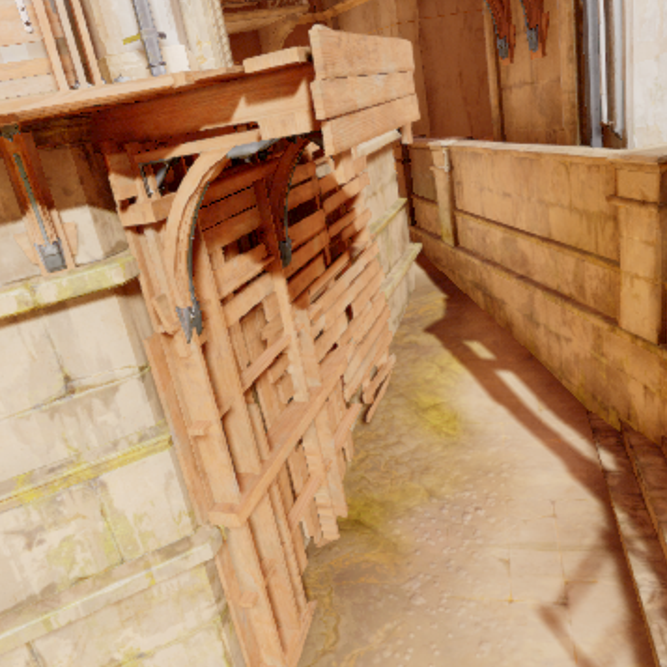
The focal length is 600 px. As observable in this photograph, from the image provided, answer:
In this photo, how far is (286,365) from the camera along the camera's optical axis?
575cm

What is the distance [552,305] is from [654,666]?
4.48m

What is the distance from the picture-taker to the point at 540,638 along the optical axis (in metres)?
5.14

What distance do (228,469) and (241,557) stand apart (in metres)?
0.84

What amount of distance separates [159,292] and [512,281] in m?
6.11

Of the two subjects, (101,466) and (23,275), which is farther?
(101,466)

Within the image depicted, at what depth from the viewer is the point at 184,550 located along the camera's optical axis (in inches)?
174

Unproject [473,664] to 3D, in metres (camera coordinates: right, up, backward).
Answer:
(1.14, -2.73, -5.08)

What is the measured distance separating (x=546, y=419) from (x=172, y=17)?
6321mm

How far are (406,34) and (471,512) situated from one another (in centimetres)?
1222

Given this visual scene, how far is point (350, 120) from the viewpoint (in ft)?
10.7

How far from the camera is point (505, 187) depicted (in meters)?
8.63

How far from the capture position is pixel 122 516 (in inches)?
168

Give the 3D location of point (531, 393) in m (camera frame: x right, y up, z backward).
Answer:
(2.69, -0.81, -8.32)

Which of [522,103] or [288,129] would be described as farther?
[522,103]

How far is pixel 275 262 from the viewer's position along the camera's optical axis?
17.7 feet

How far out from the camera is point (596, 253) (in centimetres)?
687

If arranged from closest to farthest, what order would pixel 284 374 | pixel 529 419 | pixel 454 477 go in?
pixel 284 374 < pixel 454 477 < pixel 529 419

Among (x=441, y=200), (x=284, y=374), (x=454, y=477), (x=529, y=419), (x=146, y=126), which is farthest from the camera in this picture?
(x=441, y=200)

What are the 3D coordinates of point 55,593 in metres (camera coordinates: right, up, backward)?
(-1.97, -1.83, -4.20)

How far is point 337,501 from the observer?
6739 millimetres

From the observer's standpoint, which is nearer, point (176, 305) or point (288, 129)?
point (288, 129)

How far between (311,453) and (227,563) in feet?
5.35
